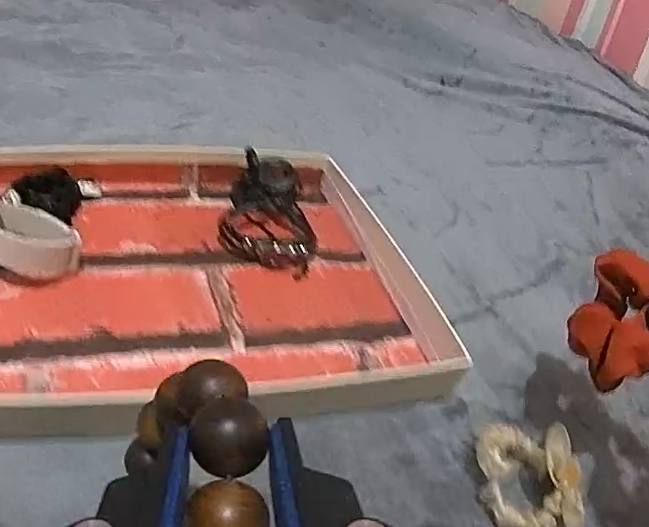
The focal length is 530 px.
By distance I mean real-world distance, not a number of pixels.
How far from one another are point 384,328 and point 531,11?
4.900 feet

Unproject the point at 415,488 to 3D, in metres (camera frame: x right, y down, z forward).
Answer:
(0.052, 0.116, 0.258)

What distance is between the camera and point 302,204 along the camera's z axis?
1.462 ft

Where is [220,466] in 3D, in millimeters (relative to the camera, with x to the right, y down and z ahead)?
(-22, 45, 109)

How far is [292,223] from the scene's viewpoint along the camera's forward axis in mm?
398

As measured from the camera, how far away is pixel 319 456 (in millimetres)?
256

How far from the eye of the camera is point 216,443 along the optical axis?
0.350 ft

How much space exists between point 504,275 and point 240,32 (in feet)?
2.163

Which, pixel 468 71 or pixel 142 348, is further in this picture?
pixel 468 71

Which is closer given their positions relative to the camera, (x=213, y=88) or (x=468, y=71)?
(x=213, y=88)

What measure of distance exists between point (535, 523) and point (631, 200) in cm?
47.3

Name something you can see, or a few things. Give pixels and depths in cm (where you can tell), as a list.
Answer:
- grey blanket [396,94]: 78.7 cm
- cream scrunchie [533,488]: 27.9 cm
- brick-patterned tray [139,415]
- wooden bead bracelet [227,479]

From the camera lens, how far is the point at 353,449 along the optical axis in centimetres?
26.6

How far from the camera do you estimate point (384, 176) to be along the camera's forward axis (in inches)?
21.34

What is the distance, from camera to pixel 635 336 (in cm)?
24.7

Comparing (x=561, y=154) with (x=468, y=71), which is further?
(x=468, y=71)

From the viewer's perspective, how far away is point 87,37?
2.240 feet

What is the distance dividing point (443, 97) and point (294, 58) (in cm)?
24.4
